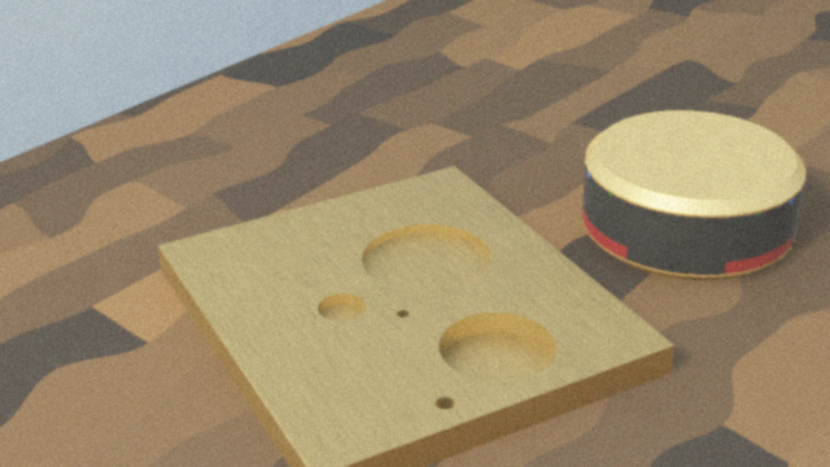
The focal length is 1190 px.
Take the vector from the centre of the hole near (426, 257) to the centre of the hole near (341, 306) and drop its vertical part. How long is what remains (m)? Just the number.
0.04

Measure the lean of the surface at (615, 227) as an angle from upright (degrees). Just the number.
0

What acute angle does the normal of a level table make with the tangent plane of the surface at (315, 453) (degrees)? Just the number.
90

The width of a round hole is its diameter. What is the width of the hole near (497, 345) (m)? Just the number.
0.04

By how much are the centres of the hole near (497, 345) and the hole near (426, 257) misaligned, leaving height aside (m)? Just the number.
0.06

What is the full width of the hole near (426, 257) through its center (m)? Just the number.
0.05

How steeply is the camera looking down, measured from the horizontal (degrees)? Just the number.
31

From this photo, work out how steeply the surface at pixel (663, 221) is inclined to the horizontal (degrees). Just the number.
90

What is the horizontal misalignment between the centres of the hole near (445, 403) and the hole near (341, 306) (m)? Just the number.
0.06

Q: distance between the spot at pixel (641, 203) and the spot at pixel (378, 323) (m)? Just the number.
0.11

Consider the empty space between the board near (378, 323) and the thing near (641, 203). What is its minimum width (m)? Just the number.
0.02

